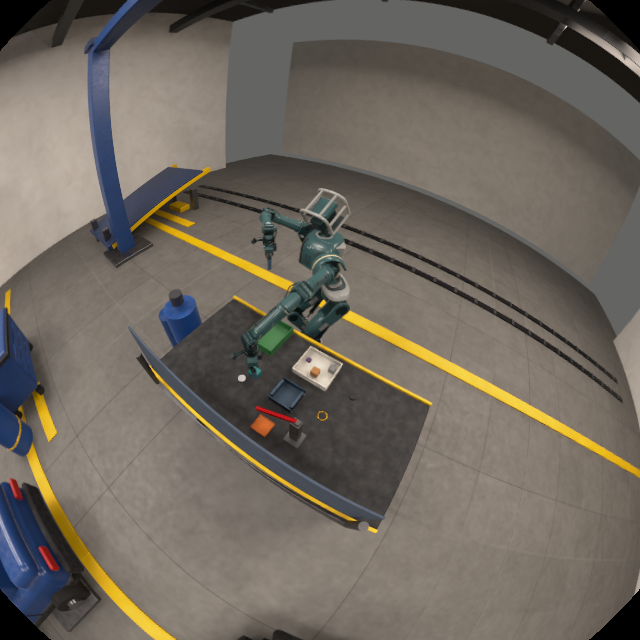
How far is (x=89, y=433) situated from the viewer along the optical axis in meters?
1.35

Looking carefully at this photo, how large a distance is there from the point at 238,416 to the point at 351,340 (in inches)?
61.76

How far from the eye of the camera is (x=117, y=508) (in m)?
1.04

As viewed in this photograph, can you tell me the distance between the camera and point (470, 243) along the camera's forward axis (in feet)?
15.72

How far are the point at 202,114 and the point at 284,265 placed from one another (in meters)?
6.25

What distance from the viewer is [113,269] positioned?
281.5 cm

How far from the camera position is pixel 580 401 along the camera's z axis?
2083mm

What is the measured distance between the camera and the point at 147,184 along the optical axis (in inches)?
149.01

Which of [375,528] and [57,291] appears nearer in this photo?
[375,528]

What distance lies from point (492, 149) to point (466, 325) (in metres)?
7.24

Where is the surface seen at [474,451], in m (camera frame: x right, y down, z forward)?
(1.356, 1.154, 1.712)

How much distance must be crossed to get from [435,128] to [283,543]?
33.272 ft

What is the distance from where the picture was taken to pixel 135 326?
220.6 centimetres

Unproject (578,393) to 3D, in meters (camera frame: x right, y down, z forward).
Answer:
(3.798, 1.080, 2.180)

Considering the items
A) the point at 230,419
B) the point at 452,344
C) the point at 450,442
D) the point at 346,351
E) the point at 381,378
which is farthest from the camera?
the point at 452,344

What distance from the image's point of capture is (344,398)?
1.20 metres

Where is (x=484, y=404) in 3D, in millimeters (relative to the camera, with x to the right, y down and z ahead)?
(1647, 846, 2054)

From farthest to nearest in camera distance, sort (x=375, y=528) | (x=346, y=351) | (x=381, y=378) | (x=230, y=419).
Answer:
1. (x=346, y=351)
2. (x=381, y=378)
3. (x=230, y=419)
4. (x=375, y=528)

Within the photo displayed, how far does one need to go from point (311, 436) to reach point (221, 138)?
8.61 m

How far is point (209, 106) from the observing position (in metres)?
4.98

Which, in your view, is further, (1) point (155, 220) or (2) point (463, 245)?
(2) point (463, 245)

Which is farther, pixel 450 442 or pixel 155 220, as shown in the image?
pixel 155 220

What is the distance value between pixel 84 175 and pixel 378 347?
6.96m
